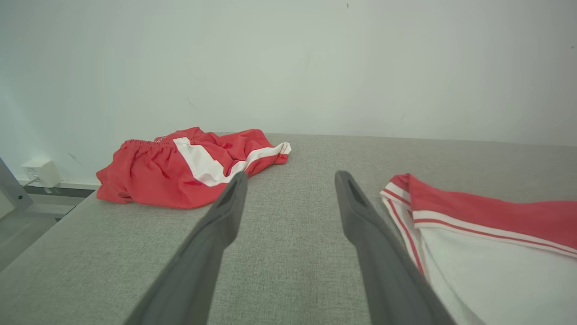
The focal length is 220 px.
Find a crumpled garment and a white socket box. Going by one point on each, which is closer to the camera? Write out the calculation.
Crumpled garment: pixel (180, 167), depth ≈ 30.1 cm
White socket box: pixel (41, 172), depth ≈ 70.0 cm
Comparison: 30.1 < 70.0
Closer: crumpled garment
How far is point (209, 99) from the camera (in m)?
0.596
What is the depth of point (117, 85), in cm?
58.9
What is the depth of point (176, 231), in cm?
23.4
